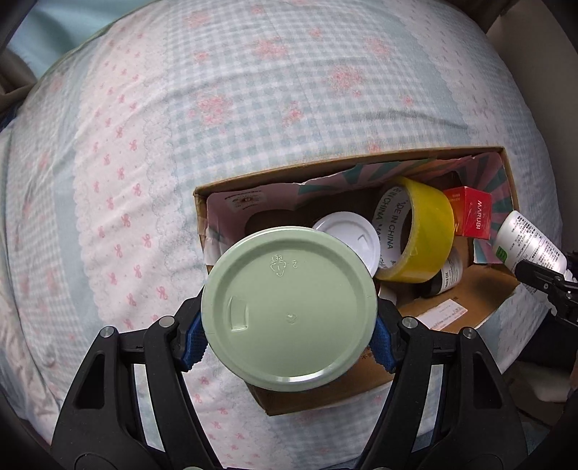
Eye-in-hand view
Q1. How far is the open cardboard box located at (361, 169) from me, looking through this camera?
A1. 15.1 cm.

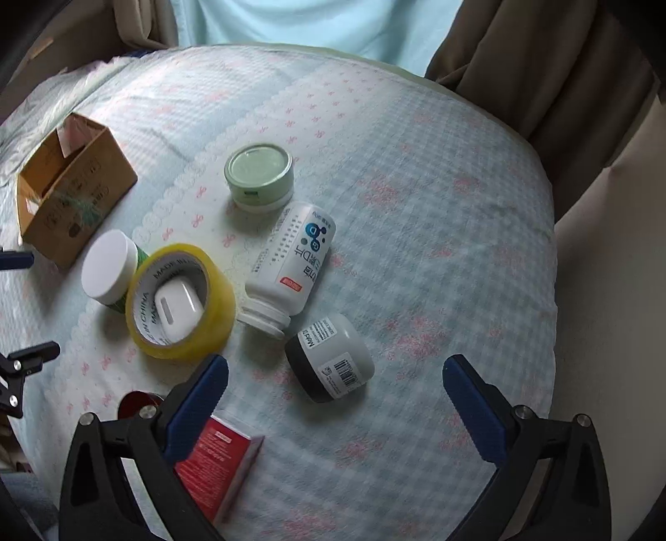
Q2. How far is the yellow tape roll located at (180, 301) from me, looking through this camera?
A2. 18.9 cm.

